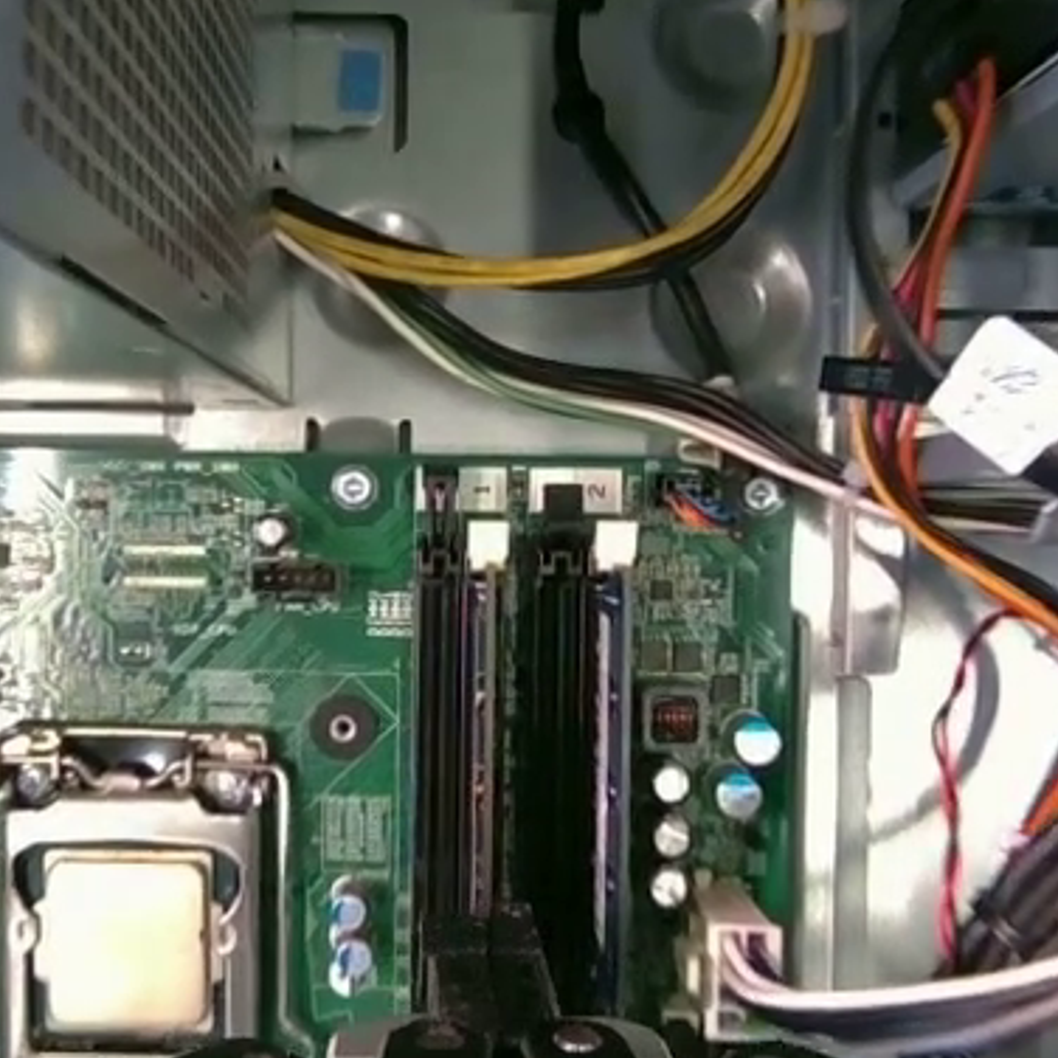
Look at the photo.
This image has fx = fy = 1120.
### What does the processor socket located at (x=130, y=935) measure across, in m?
0.031 meters

### What depth does the camera see the processor socket located at (x=130, y=935) at, in m?
0.197 meters

